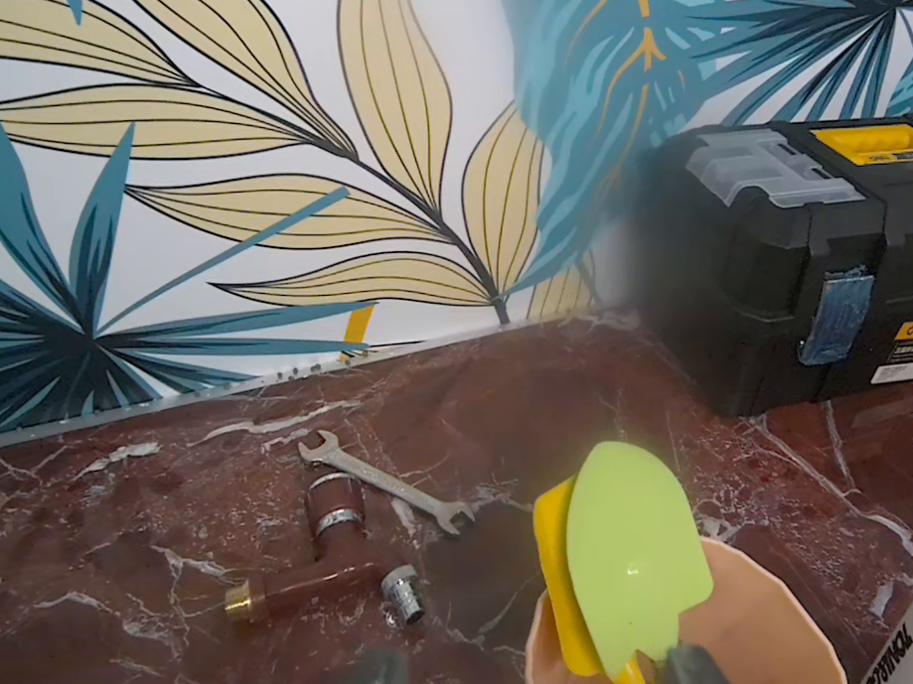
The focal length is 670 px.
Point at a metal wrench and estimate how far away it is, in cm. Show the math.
Location: (324, 454)
Endpoints: (317, 446), (453, 516)
Size in the image = √((453 − 317)² + (516 − 446)²) = 153 px
Physical size ≈ 11.9 cm
Distance = focal length × physical size / size in the image = 670 × 11.9 / 153 = 52.1 cm
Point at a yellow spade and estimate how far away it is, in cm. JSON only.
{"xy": [622, 553], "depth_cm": 31.9}
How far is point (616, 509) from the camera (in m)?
0.317
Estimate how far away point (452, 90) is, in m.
0.550
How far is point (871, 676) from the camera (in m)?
0.380
